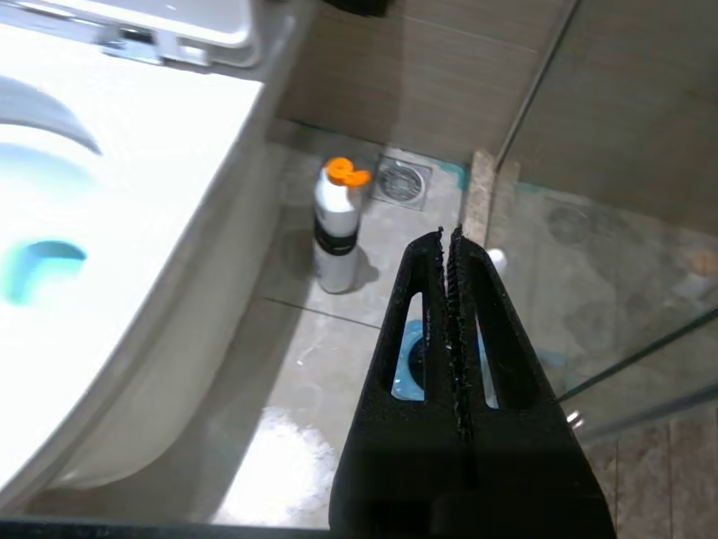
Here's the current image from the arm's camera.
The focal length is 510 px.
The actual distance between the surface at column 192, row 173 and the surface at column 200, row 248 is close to 6 cm.
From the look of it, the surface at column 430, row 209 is 93 cm from the camera.
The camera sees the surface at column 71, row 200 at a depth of 54 cm.
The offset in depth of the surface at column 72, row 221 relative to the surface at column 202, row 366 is -15 cm.
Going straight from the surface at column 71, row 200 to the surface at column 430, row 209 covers 58 cm.
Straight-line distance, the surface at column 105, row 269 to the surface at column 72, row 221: 22 cm.
